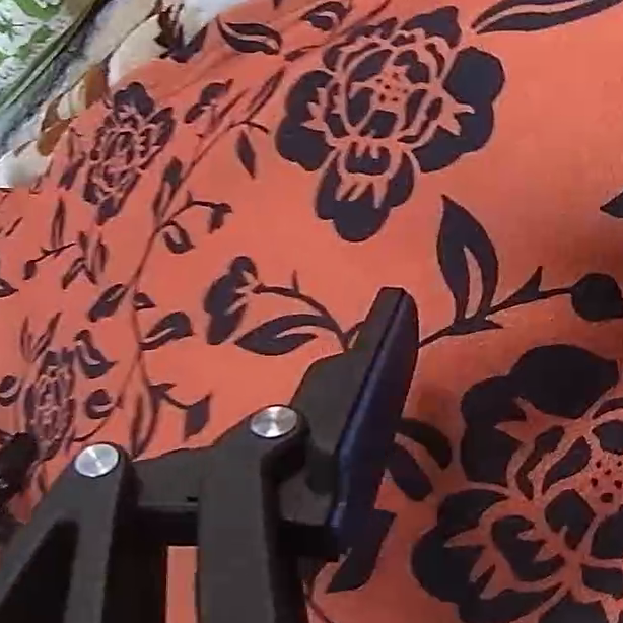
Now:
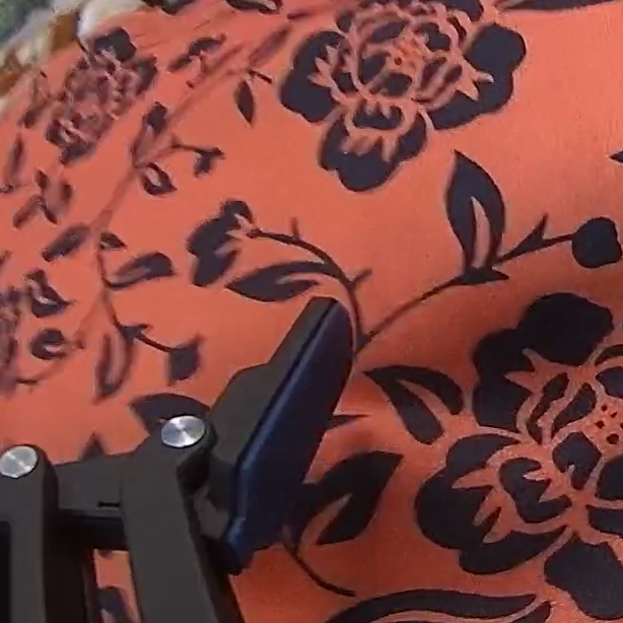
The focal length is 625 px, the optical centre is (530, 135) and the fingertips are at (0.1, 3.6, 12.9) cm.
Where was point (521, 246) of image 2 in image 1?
[515, 295]
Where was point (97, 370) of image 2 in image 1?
[131, 429]
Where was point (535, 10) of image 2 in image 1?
[513, 30]
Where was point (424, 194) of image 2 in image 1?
[416, 242]
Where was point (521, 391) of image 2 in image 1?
[511, 441]
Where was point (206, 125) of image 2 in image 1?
[214, 179]
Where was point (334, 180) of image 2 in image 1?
[330, 230]
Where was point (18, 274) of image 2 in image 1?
[69, 335]
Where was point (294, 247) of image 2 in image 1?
[294, 300]
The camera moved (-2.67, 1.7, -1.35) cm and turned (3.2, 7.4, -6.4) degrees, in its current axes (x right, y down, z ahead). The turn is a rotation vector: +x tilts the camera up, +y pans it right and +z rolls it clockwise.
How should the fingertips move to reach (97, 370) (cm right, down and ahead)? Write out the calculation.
In image 1: (131, 429)
Lens distortion: too large to triangulate
Depth: about 14.6 cm
Right of the camera: about -13.2 cm
Down from the camera: about 7.2 cm
Offset = (right, down, depth) - fingertips = (-13.2, 7.2, 14.6) - (0.1, 3.6, 12.9) = (-13.3, 3.6, 1.7) cm
Is that point where the fingertips would close? no
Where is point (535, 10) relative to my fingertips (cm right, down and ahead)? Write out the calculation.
In image 1: (513, 30)
Lens distortion: small
With the camera's turn undone = (513, 30) rotated by (-3.2, -7.4, 6.4) degrees = (442, 59)
Shift in x = 442 - 535 = -93 px
Pixels from centre = 442 - 530 = -88 px
Depth = (focal length * move right - pixels from centre * move ahead) / shift = (625 * (-2.67) - (-88) * (-1.35)) / (-93) = (-1668.75 - 118.8) / (-93) = -1787.55 / (-93) = 19.2 cm
Right of the camera = (x - centre x) * depth / focal length = (535 - 530) * 19.2 / 625 = 0.2 cm
Down from the camera = (y - centre y) * depth / focal length = (10 - 135) * 19.2 / 625 = -3.8 cm
Offset = (right, down, depth) - fingertips = (0.2, -3.8, 19.2) - (0.1, 3.6, 12.9) = (0.1, -7.4, 6.3) cm
Is that point where the fingertips would close? no
